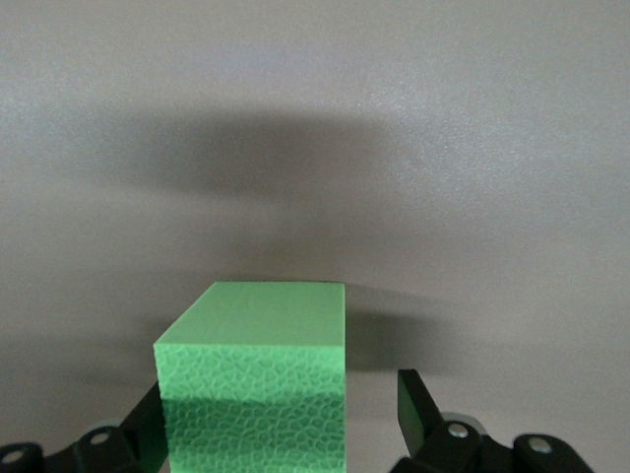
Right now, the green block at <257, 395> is 5 cm from the gripper tips.
